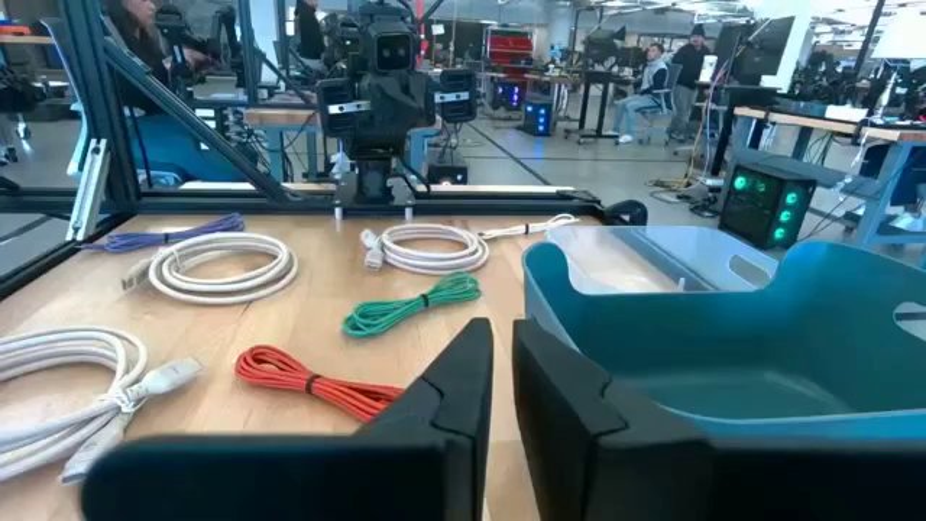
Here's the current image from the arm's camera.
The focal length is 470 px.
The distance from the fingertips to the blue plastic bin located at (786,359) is 0.368 m.
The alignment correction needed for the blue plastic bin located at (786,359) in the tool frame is 0.249 m to the right and 0.151 m down.
